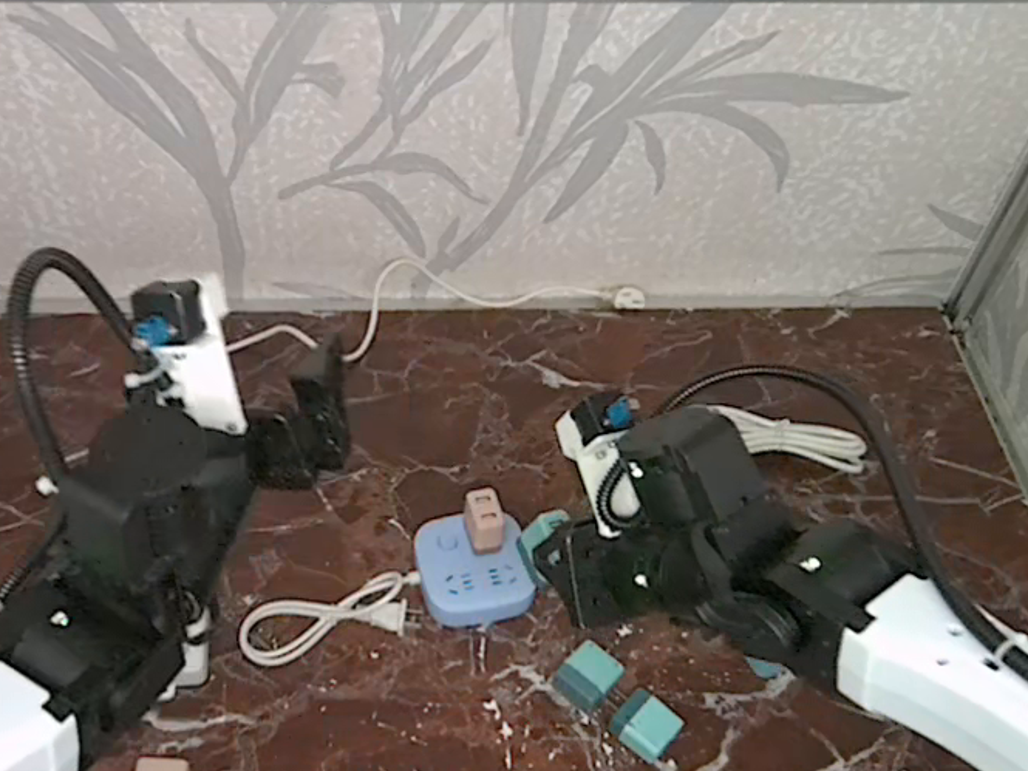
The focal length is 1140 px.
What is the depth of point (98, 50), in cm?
104.7
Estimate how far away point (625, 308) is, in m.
1.258
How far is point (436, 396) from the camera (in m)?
1.179
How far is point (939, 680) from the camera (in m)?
0.524
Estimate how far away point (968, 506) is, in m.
1.091
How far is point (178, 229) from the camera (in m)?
1.215
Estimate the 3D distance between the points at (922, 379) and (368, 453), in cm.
58.8
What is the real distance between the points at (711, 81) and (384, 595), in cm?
57.7
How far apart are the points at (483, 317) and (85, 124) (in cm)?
46.2
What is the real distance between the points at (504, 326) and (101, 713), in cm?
77.2
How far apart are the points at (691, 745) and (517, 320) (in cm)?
50.3
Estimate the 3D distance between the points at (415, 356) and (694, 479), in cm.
61.0
